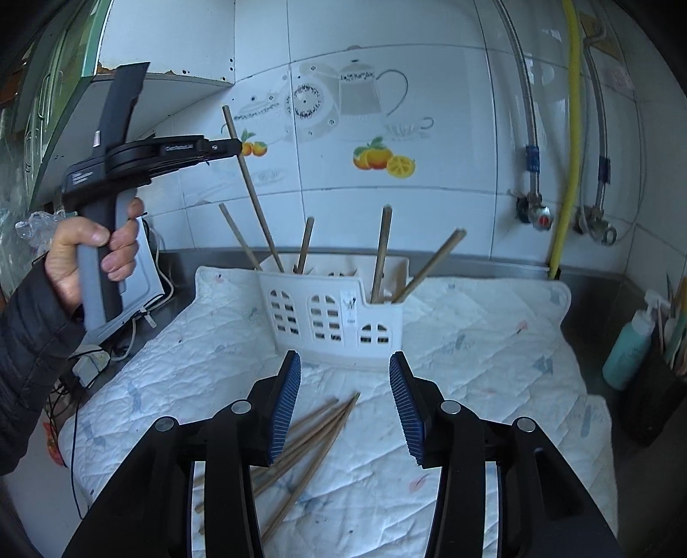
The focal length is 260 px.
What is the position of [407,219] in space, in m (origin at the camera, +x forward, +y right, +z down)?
(0.414, 0.106, -0.119)

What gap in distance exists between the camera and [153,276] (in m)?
0.563

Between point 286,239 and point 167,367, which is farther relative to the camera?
point 286,239

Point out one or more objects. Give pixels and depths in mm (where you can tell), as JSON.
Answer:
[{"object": "white board", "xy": [146, 275], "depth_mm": 542}, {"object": "dark utensil pot", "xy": [661, 386]}, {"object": "quilted white mat", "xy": [472, 344], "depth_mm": 374}, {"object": "teal spray bottle", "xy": [629, 344]}, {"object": "teapot decal", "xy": [357, 90], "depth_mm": 331}]

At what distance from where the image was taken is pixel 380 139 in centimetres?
36.3

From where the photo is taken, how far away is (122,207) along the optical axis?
147 millimetres

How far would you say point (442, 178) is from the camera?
363 mm

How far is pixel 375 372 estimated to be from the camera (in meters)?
0.351

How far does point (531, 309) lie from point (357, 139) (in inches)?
16.08

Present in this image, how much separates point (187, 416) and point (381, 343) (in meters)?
0.283

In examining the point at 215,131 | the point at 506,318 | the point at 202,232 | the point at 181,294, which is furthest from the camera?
the point at 181,294

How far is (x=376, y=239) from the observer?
17.63 inches

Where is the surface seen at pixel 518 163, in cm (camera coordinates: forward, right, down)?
(30.7, 27.3, -19.9)

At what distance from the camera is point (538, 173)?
10.78 inches

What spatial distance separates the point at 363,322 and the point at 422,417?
9.76 inches

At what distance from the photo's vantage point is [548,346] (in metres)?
0.334

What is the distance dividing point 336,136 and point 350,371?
36.5 cm

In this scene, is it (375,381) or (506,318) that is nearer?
(375,381)
